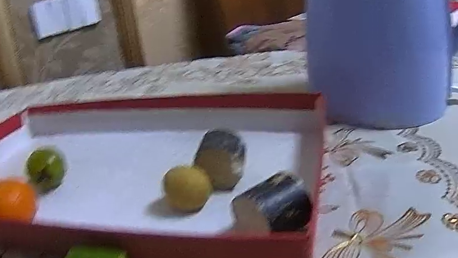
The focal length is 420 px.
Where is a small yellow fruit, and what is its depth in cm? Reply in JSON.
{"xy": [187, 184], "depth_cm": 26.3}
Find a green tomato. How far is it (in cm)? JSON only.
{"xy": [44, 167], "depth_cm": 31.8}
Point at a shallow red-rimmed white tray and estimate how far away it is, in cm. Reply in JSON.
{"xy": [119, 146], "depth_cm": 38.5}
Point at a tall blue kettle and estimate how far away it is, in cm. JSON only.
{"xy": [384, 42], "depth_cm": 32.2}
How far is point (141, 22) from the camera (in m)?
1.153
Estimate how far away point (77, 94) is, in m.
0.589
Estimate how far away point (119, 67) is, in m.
1.122
